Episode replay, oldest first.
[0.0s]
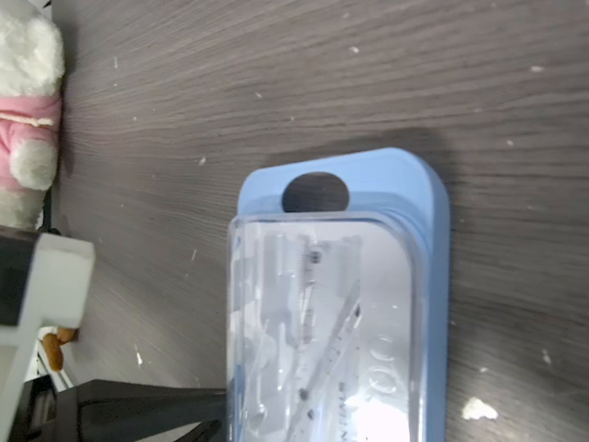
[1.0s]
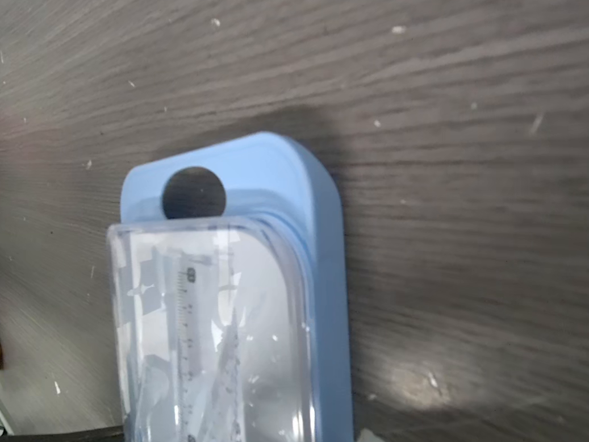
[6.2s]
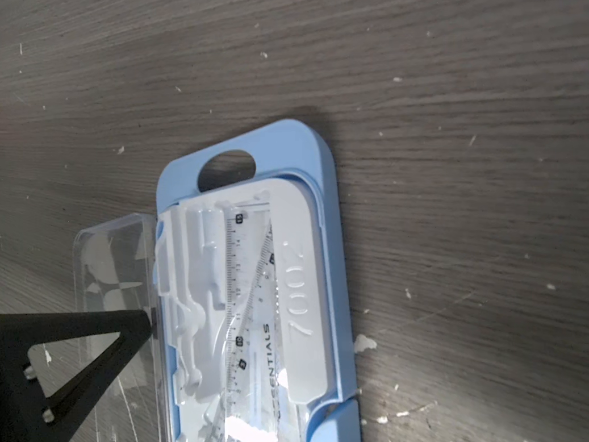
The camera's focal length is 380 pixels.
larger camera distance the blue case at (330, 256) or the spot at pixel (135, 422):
the spot at pixel (135, 422)
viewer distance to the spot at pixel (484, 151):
13.1 centimetres
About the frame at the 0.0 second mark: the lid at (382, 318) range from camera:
12.3 centimetres
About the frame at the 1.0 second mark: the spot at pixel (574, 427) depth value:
7.0 centimetres
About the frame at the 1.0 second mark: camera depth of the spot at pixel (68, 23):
21.2 centimetres
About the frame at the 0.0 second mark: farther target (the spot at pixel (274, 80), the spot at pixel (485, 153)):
the spot at pixel (274, 80)
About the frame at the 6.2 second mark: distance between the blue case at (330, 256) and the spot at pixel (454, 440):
7.7 centimetres
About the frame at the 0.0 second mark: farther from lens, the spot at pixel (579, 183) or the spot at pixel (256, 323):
the spot at pixel (256, 323)
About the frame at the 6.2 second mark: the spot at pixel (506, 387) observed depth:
12.4 centimetres
